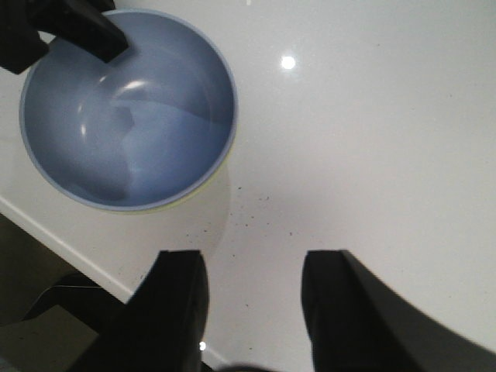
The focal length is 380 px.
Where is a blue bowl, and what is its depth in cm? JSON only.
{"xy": [128, 108], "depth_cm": 30.3}
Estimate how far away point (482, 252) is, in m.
0.291
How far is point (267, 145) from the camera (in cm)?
31.4
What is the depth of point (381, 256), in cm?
29.0
